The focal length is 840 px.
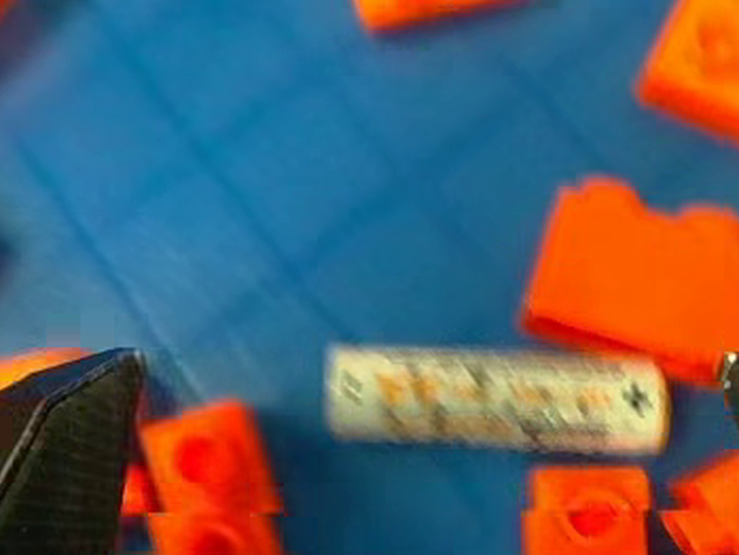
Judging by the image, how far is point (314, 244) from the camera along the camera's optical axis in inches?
5.28

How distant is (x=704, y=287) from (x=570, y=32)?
4.9cm

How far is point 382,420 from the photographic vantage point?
0.400 ft

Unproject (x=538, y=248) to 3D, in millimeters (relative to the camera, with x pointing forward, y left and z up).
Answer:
(133, -26, 4)

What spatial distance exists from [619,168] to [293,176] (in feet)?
0.170

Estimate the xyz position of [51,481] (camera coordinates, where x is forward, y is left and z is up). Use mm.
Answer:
(73, 29, -18)

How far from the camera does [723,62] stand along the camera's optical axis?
0.439 ft

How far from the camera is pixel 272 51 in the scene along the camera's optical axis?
143mm

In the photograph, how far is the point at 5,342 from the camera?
0.127 meters

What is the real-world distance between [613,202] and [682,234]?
0.035 ft

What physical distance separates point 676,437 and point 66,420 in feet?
0.284

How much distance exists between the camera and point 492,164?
13.7 cm

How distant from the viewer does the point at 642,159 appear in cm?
13.7

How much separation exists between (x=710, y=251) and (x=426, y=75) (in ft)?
0.172

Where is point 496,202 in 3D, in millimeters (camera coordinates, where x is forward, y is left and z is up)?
(136, -20, 12)

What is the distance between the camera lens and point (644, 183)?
0.135 m

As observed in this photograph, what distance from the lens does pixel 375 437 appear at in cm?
12.4

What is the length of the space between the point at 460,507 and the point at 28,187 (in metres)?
0.086
